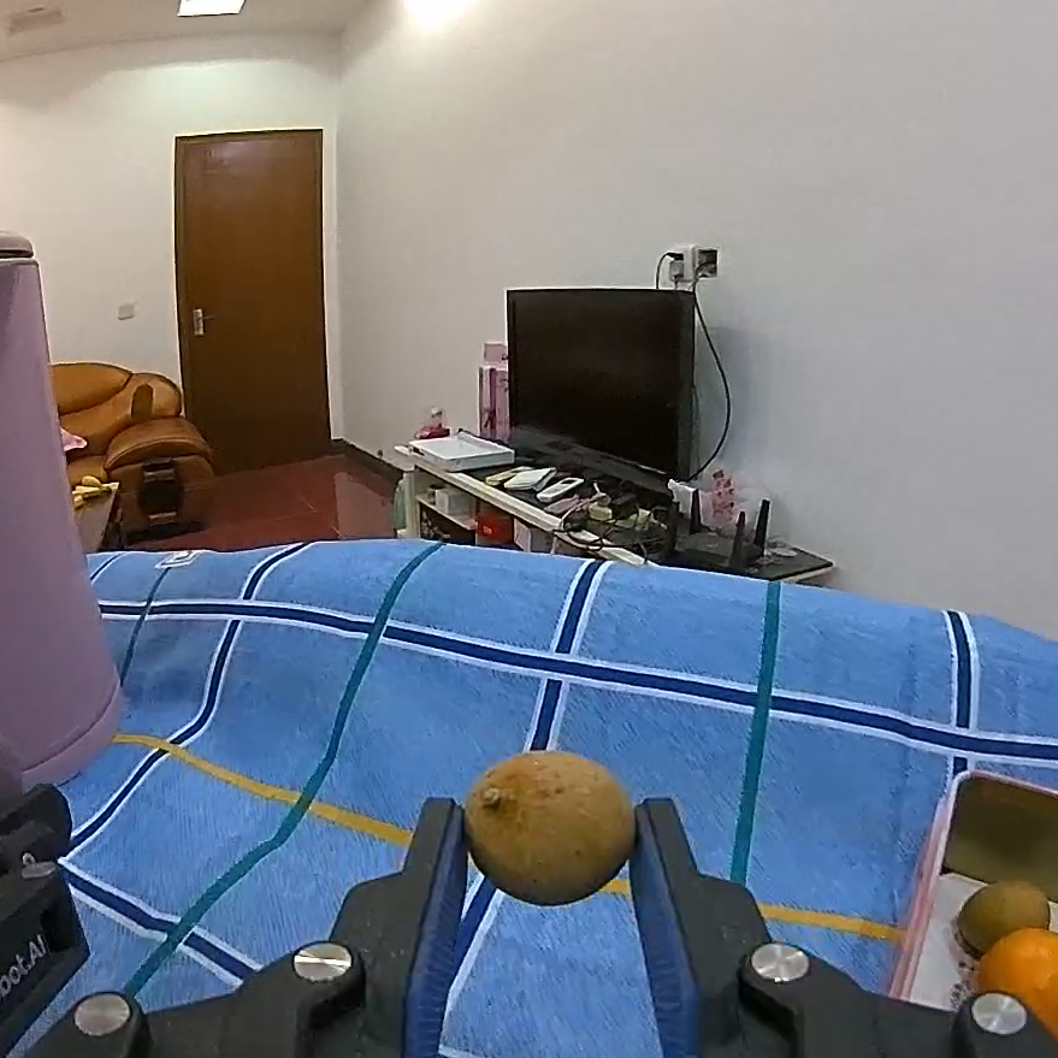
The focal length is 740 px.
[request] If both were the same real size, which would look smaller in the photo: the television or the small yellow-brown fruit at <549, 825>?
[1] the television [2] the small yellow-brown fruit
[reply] 1
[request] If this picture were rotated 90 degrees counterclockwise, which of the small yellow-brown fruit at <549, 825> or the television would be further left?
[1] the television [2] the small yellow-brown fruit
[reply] 1
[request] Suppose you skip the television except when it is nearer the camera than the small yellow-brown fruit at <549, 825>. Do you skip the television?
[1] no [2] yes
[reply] 2
